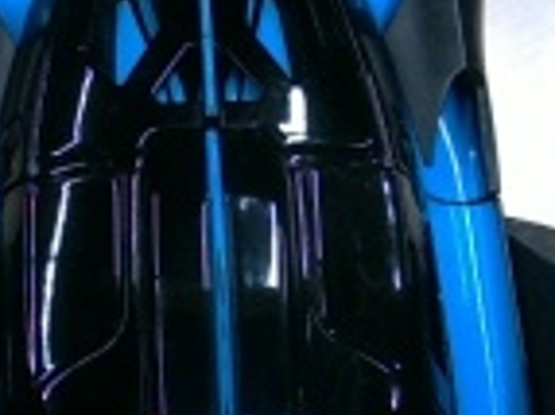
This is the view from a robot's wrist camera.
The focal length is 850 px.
Question: Distance of point column 347, row 157 from the lens?
A: 1.9 cm B: 8.4 cm C: 4.0 cm
Answer: B

Question: Range to point column 195, row 316?
A: 7.6 cm B: 3.8 cm
Answer: A

Question: the depth at point column 300, row 374?
A: 16.8 cm B: 7.7 cm
Answer: B

Question: What's the depth to point column 281, row 188?
A: 4.7 cm B: 1.6 cm C: 2.7 cm D: 8.1 cm
Answer: D

Question: How far is point column 300, row 106 from where the picture was taken?
A: 13.1 cm B: 20.2 cm C: 8.5 cm
Answer: C

Question: distance camera point column 285, row 385
A: 58.2 cm B: 29.5 cm C: 7.6 cm D: 15.0 cm
Answer: C

Question: Can you measure point column 285, row 385 to point column 56, row 83?
A: 14.4 cm B: 3.7 cm C: 7.3 cm
Answer: B

Question: Give the depth of point column 56, row 83 relative to the camera.
A: 8.2 cm B: 5.2 cm
Answer: A

